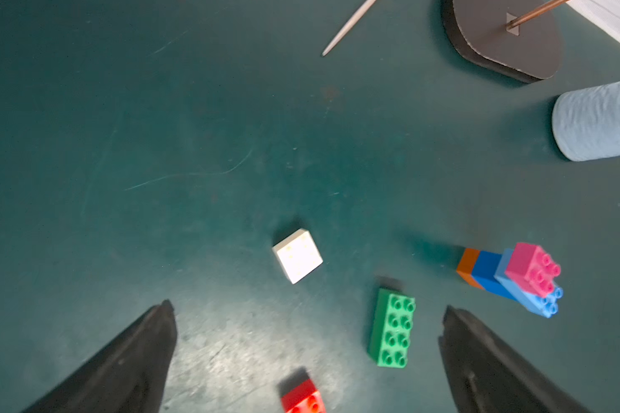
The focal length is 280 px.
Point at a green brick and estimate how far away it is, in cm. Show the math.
Position in the image: (395, 307)
Edge pixels: (373, 326), (410, 331)
Size in pixels = √((410 − 373)² + (331 − 326)²) = 37 px
Actual size ≈ 3.6 cm
Distance from the camera = focal length × actual size / size in pixels = 280 × 3.6 / 37 = 27.2 cm
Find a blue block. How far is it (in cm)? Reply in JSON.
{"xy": [484, 269], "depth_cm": 30.1}
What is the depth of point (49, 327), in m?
0.200
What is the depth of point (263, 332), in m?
0.251
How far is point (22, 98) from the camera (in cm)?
20.5
